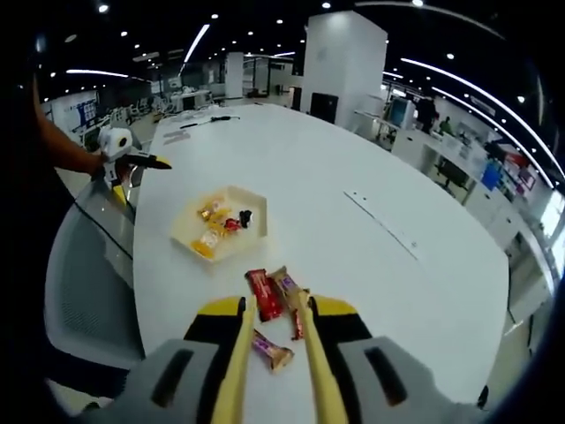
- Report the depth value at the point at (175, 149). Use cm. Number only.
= 71.6
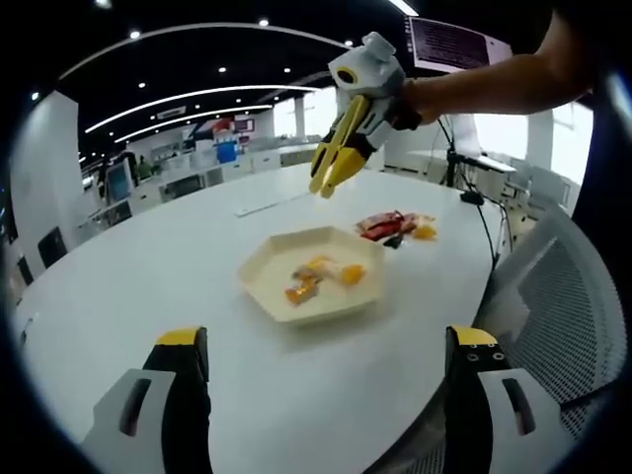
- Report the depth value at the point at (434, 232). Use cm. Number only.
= 39.2
